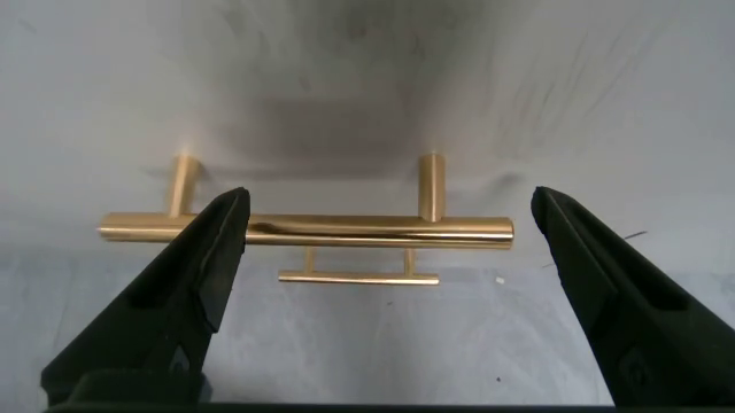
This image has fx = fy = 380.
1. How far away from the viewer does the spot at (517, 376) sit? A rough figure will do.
20 in, roughly.
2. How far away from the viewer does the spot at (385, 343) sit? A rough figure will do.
20 in, roughly.
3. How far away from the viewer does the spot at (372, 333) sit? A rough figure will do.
20 in, roughly.
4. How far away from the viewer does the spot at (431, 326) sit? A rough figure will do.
20 in, roughly.
